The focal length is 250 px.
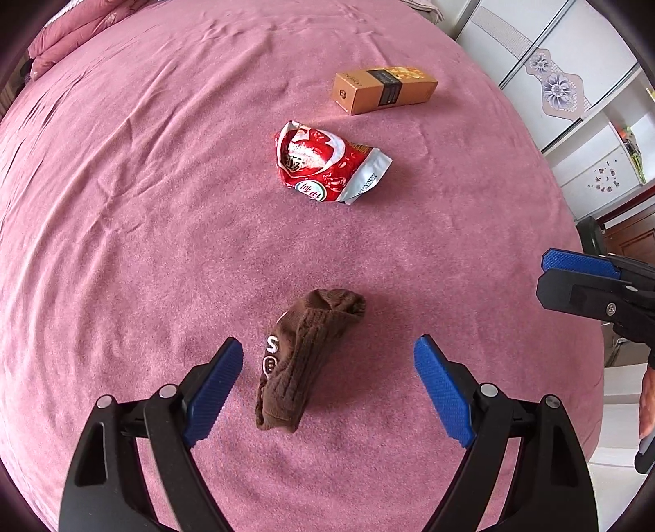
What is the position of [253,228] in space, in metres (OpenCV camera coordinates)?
(-0.054, -0.033, 0.174)

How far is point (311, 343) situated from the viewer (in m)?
0.128

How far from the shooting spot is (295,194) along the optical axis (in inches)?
7.31

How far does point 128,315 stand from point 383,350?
0.614 ft

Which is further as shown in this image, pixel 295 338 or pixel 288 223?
pixel 288 223

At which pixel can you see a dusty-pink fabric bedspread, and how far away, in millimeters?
[143, 205], 162 millimeters

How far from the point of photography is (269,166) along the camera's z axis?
0.191 m

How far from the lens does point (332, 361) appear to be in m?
0.158

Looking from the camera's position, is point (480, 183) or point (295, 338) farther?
point (480, 183)

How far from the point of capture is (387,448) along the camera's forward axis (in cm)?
14.5

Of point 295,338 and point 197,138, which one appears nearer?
point 295,338

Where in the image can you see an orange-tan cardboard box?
(383,90)

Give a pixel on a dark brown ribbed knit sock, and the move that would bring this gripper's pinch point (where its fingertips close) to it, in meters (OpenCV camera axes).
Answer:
(299, 360), offset (-0.014, 0.008, -0.011)

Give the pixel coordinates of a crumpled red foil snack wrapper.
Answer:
(328, 164)

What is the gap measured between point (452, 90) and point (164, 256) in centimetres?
42.8

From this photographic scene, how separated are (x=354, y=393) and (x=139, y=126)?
1.071ft

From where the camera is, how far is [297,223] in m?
0.180

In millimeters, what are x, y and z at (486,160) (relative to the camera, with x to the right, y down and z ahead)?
(194, -140, 242)

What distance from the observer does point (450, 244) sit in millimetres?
198

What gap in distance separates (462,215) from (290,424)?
218 millimetres

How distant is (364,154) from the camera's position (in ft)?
0.575
